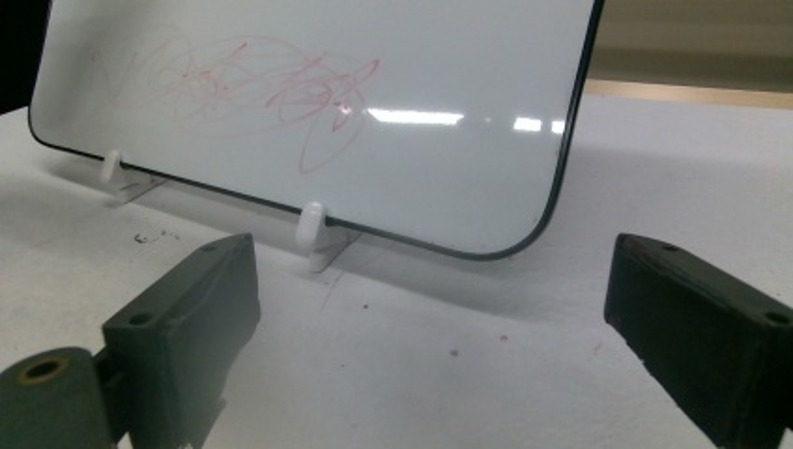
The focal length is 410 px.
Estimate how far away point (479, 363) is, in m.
0.161
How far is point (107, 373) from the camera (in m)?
0.062
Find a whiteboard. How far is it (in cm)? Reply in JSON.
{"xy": [384, 107], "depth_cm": 19.2}
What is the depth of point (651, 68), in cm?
120.8
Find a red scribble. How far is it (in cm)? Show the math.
Position in the image: (244, 86)
Endpoints: (217, 137), (239, 38)
Span in the image = sqrt((239 - 217)^2 + (137 - 38)^2) = 101 px
Real span ≈ 5.8 cm
Depth = focal length * real span / span in the image = 410 * 5.8 / 101 = 23.5 cm
